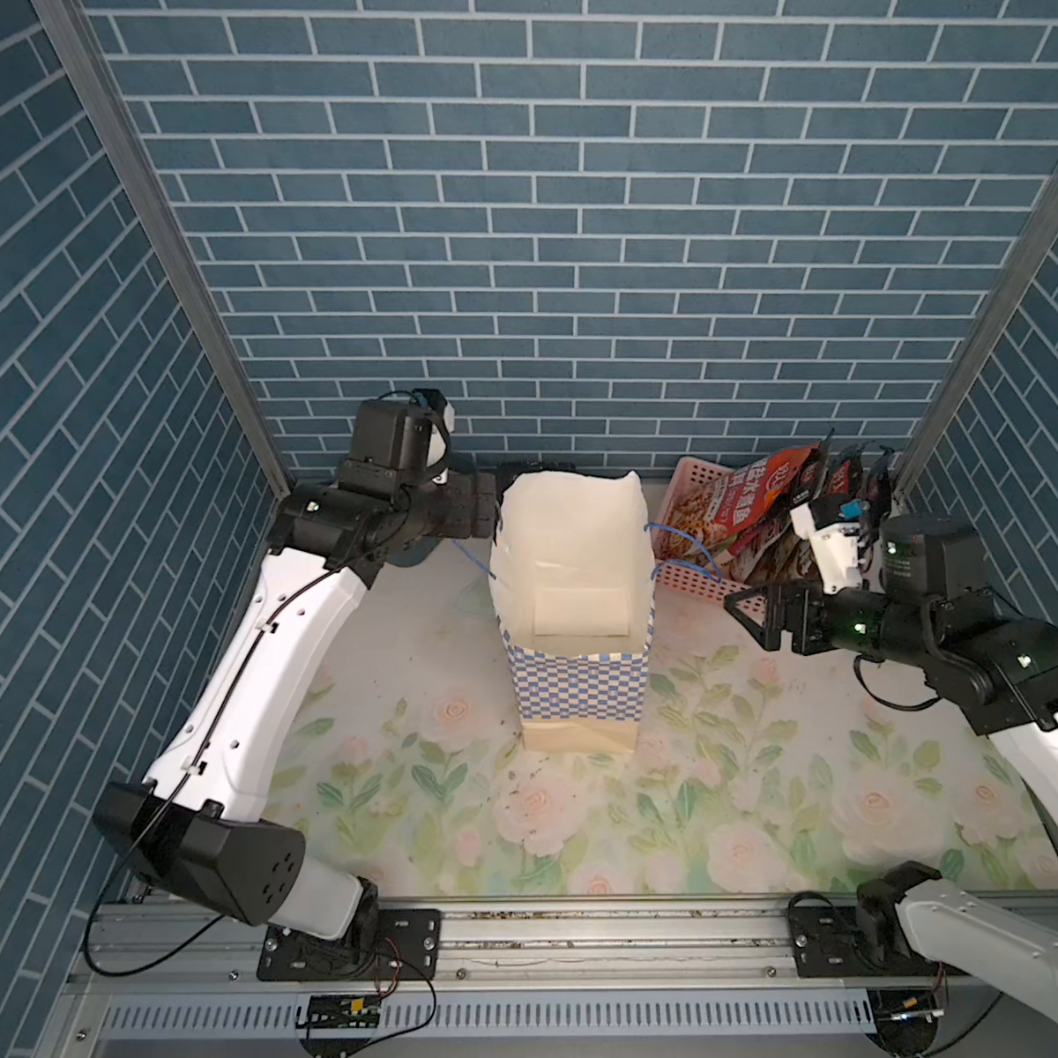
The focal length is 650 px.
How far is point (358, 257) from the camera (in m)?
0.939
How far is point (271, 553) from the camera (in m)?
0.476
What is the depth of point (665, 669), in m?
0.989
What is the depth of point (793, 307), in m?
0.999
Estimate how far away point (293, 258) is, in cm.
93.7
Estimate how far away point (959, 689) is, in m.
0.465
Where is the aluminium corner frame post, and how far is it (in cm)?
(178, 258), 90.7 cm
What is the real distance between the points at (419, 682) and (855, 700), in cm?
65.0
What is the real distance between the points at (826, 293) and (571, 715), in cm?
73.1
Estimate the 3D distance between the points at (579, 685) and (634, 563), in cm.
19.2
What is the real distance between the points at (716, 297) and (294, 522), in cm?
75.9
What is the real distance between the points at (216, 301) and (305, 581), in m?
0.743
